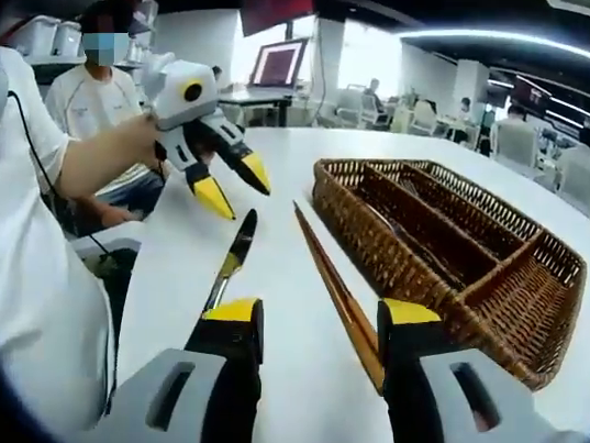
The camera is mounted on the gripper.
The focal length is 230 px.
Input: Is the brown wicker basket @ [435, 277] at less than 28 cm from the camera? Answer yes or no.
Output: yes
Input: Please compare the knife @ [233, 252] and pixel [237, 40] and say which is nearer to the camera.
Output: the knife @ [233, 252]
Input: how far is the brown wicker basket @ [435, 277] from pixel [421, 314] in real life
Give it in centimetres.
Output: 5.8 cm
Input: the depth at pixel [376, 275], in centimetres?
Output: 19.0 cm
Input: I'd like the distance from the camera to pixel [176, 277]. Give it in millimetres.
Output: 186 mm
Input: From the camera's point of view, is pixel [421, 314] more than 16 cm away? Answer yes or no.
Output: no
